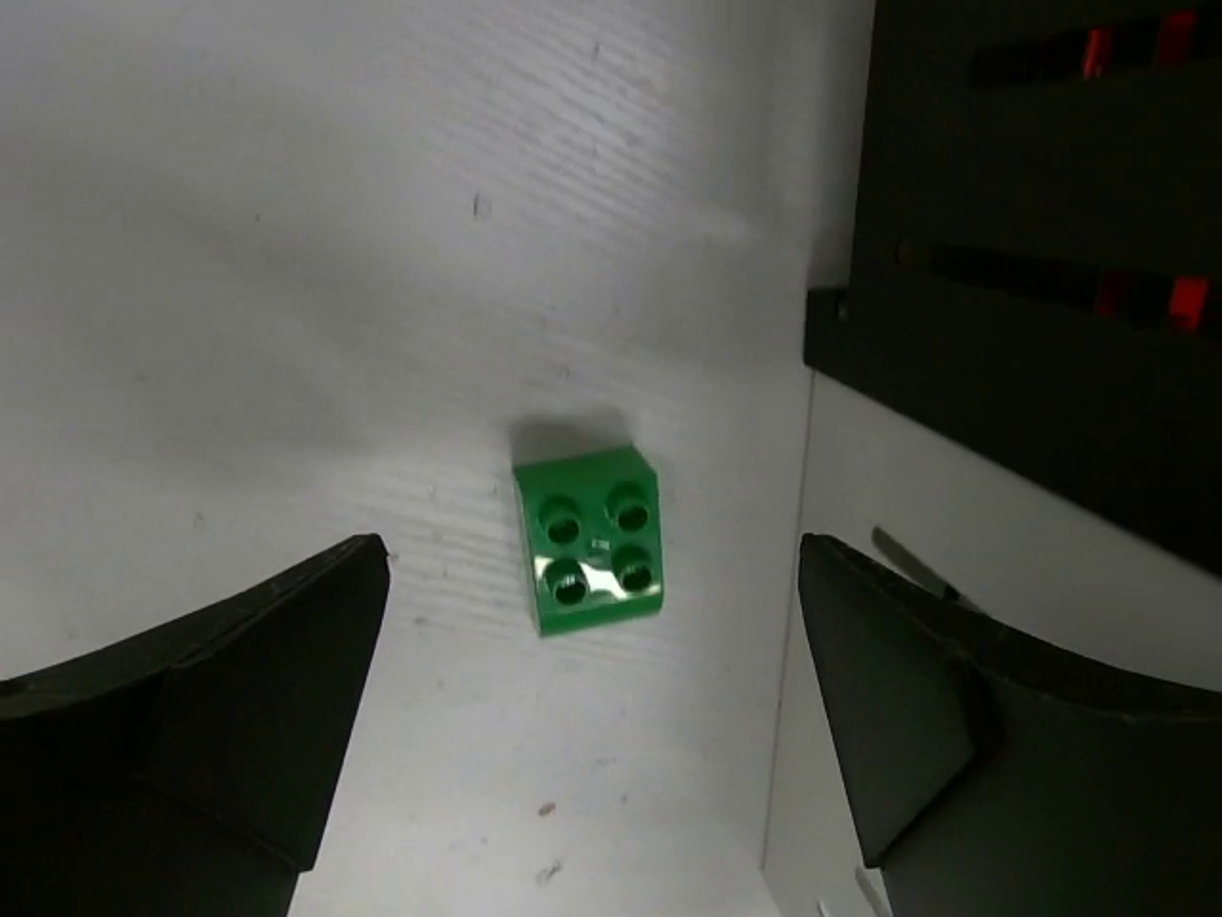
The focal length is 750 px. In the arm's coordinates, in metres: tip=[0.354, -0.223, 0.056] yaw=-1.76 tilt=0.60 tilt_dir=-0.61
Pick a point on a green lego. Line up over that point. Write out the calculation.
Green lego: at (592, 520)
Spot straight below the gripper: (566, 512)
Gap right in the picture ≈ 0.007 m
Gap up in the picture ≈ -0.004 m
Picture right, in the arm's axes = (cos(yaw), sin(yaw)) = (cos(-1.76), sin(-1.76)) = (-0.188, -0.982)
Picture up, in the arm's axes = (-sin(yaw), cos(yaw)) = (0.982, -0.188)
Move = gap right × picture right + gap up × picture up = 0.007 × (-0.188, -0.982) + (-0.004) × (0.982, -0.188) = (-0.005, -0.006) m
Goal = tip + move = (0.354, -0.223) + (-0.005, -0.006) = (0.349, -0.229) m
Length of the move = √((-0.005)² + (-0.006)²) = 0.008 m
Already lined up (within 0.02 m)? 0.008 < 0.02, so yes
